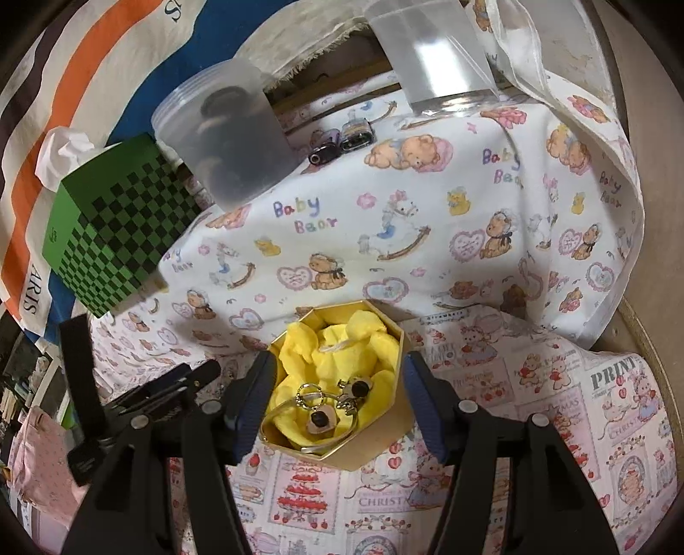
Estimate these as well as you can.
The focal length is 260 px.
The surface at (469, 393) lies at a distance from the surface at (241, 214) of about 20 cm.
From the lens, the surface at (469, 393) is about 15 cm away.
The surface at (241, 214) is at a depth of 17 cm.
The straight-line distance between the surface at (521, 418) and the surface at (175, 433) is 18 cm.
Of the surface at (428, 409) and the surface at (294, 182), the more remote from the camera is the surface at (294, 182).
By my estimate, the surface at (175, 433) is 6 cm from the camera.
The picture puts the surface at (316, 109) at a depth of 20 cm.
